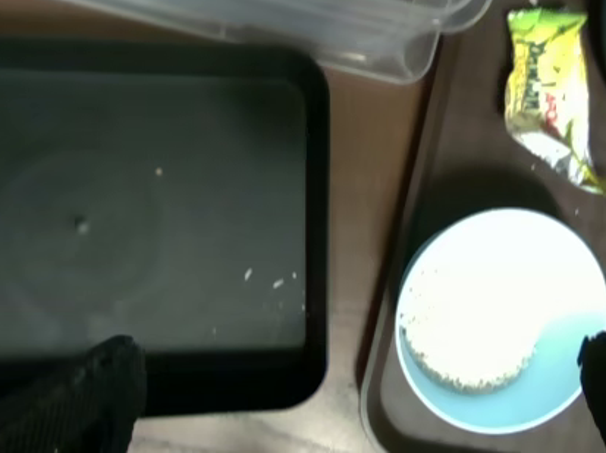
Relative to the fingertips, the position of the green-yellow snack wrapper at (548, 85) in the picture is higher.
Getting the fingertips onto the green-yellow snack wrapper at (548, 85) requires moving 113 mm right, 3 mm up and 214 mm forward.
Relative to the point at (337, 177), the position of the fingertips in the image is lower.
